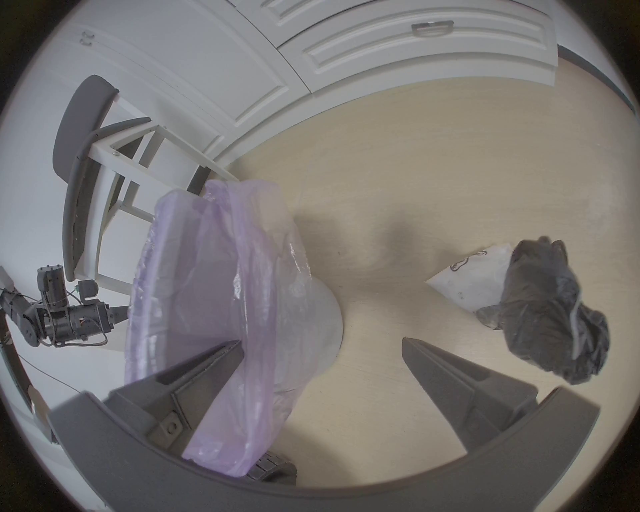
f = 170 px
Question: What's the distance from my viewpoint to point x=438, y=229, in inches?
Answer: Around 8.6 in.

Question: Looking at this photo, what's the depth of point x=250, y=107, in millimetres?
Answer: Around 489 mm.

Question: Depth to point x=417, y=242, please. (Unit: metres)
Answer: I'd estimate 0.232 m.

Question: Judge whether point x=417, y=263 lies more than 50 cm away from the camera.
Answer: No.

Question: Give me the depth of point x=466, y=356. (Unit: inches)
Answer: Estimated at 5.9 in.

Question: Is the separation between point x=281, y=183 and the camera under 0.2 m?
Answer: No.

